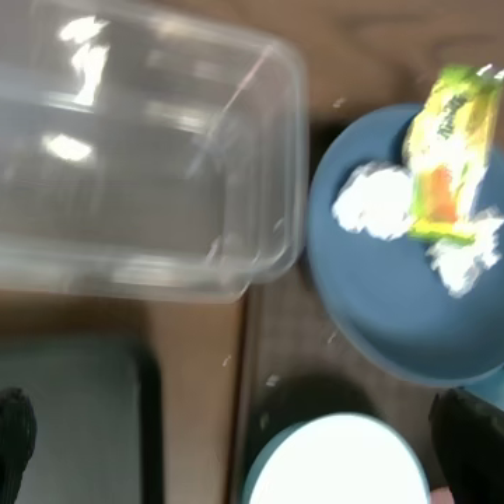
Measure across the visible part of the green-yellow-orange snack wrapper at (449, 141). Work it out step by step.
True span: about 12.4 cm
Opposite edges: (429, 238), (465, 67)
Span in the image = sqrt((465 - 429)^2 + (238 - 67)^2) = 175 px
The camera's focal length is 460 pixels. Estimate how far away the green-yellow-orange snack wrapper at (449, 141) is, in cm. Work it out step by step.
Depth = focal length * true span / span in the image = 460 * 12.4 / 175 = 32.6 cm
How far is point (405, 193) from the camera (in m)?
0.335
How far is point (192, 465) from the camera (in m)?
0.294
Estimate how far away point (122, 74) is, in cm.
28.5
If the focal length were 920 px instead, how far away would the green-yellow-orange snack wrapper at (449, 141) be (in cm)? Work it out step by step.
Depth = focal length * true span / span in the image = 920 * 12.4 / 175 = 65.2 cm
